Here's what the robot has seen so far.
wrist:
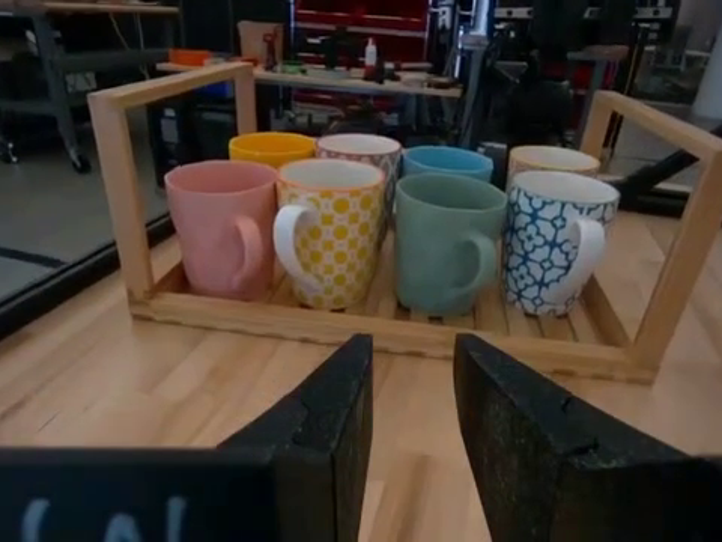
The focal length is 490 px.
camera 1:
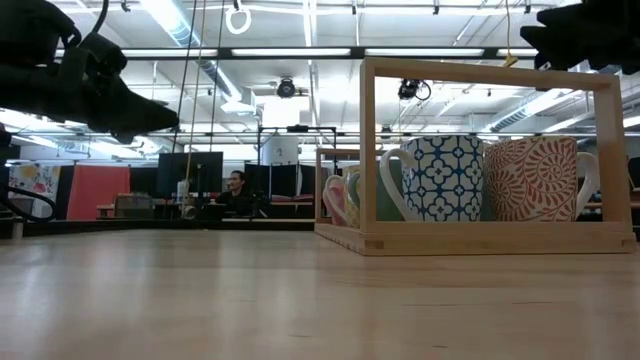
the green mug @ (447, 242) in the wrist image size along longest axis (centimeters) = 12
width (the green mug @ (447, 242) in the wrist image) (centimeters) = 8
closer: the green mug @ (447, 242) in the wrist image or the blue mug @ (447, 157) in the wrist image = green mug
